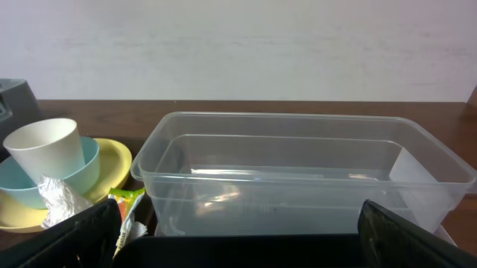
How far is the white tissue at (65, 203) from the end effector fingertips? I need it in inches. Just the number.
9.3
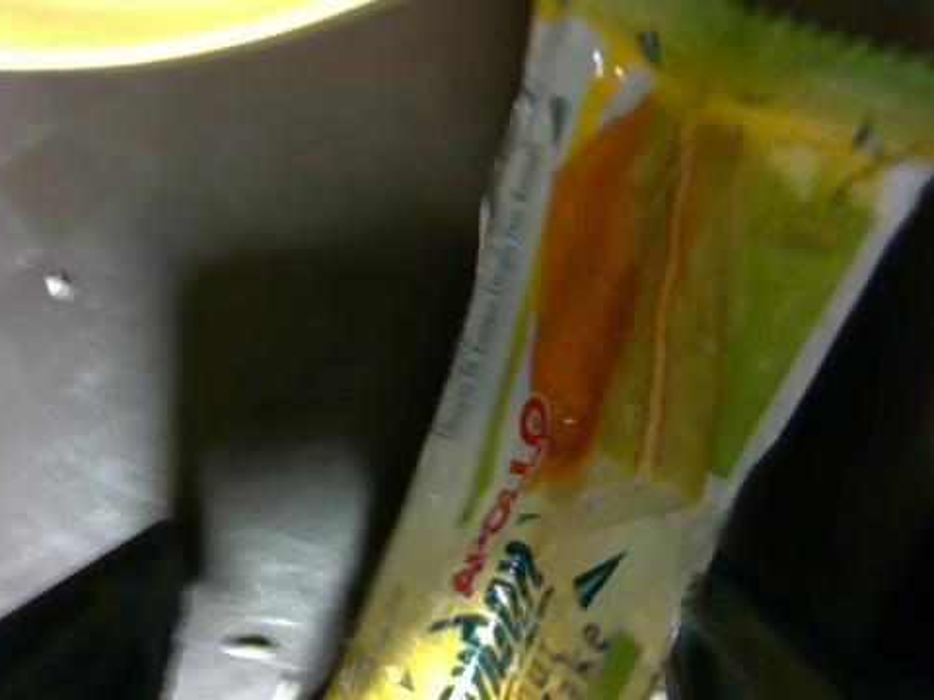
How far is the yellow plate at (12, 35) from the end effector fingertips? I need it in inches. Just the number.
3.5
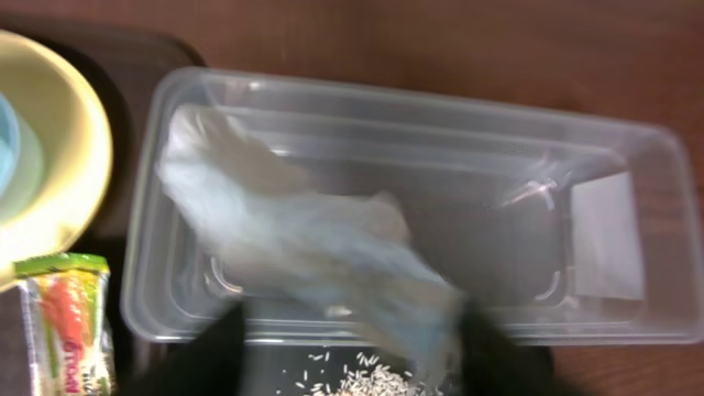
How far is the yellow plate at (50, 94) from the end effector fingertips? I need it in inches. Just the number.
11.7
